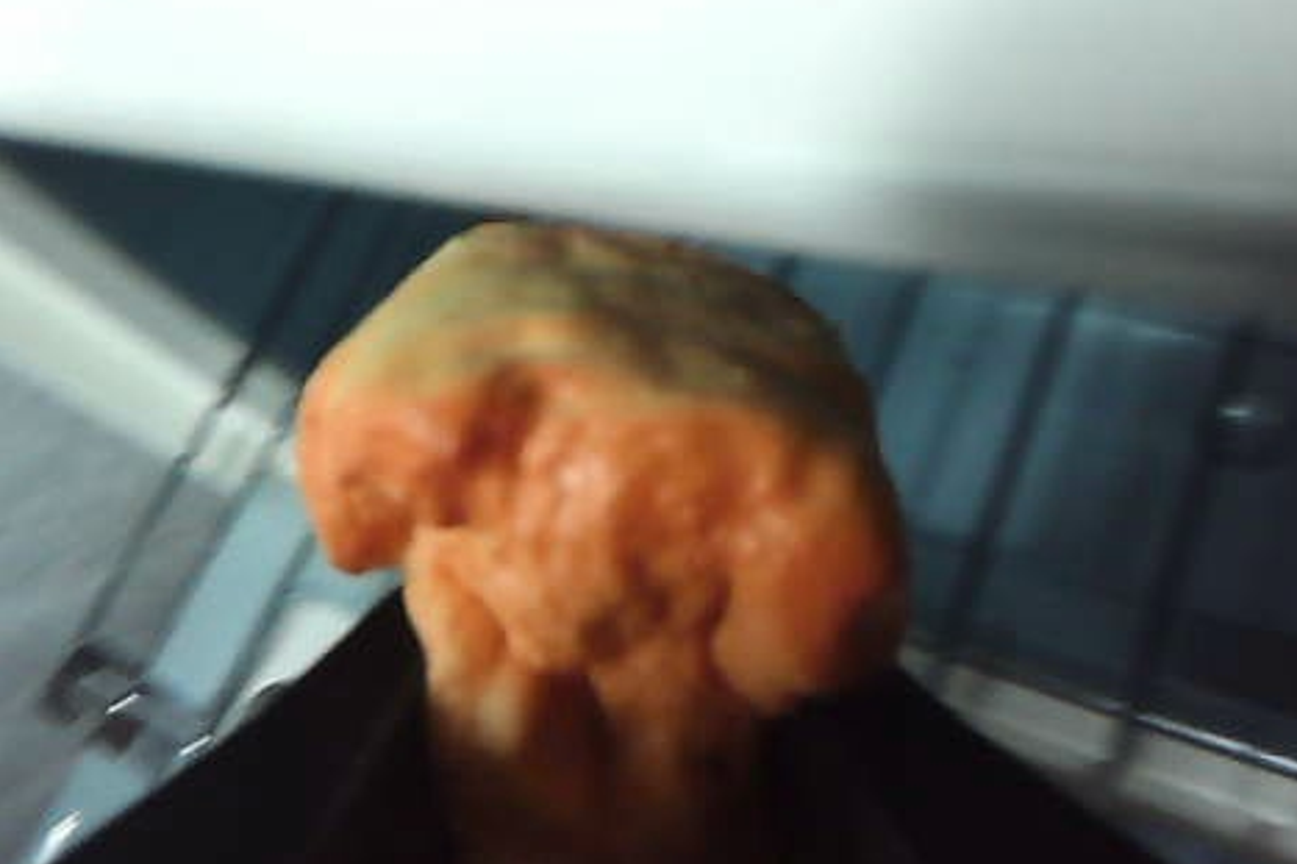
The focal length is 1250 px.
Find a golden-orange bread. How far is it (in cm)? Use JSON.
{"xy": [601, 434], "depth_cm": 8.1}
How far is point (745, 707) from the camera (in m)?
0.09
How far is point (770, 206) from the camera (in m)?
0.07
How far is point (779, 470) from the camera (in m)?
0.08
